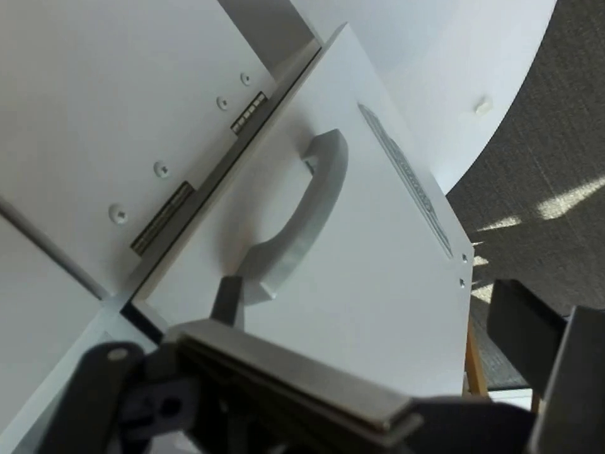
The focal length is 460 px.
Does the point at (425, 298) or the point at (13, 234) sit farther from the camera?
the point at (425, 298)

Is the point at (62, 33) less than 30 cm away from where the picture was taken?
yes

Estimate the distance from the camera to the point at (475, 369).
around 126.4 cm

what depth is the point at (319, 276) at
around 25.2 cm

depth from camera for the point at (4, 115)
around 15.5 cm

